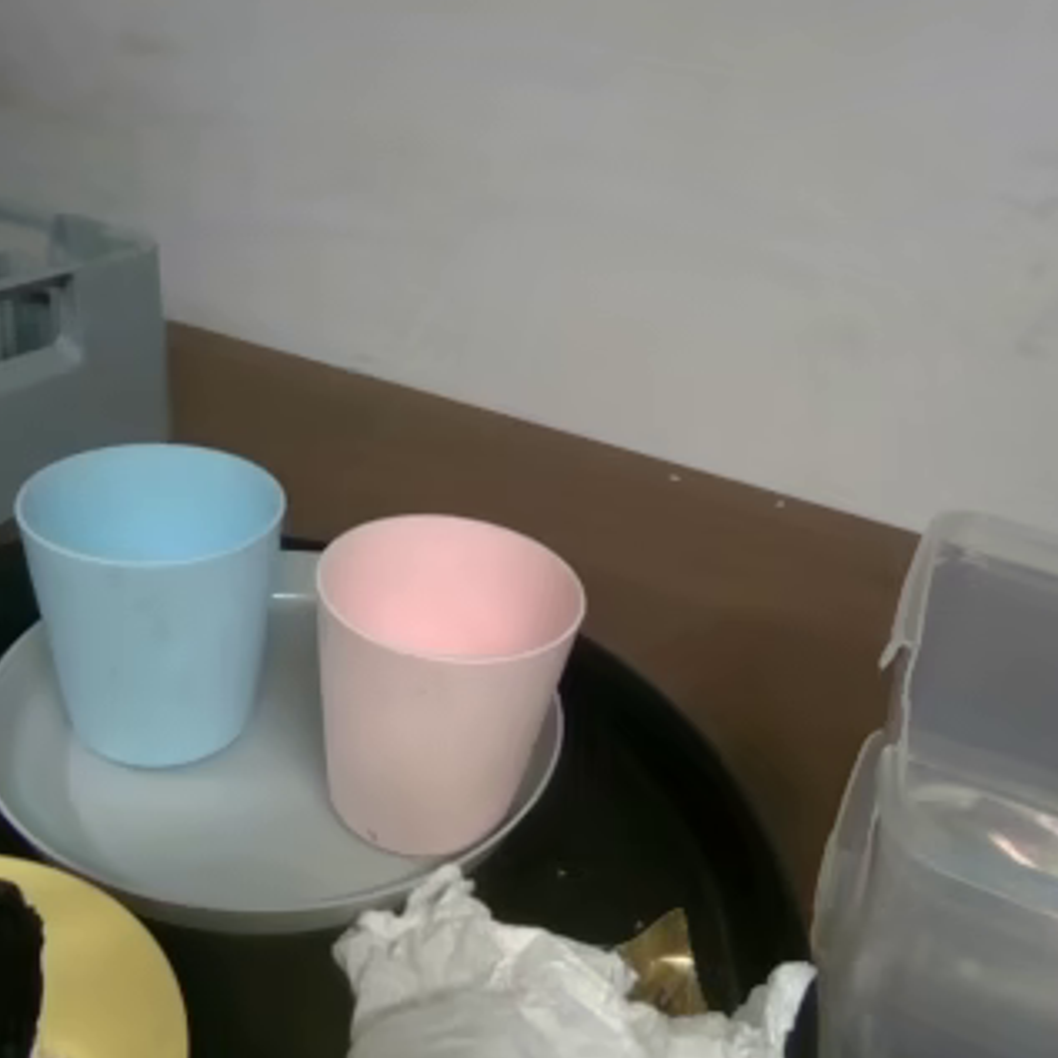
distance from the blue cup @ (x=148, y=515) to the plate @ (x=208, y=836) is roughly 0.105 m
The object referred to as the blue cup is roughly 0.103 m long.
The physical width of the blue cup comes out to 0.063 m.
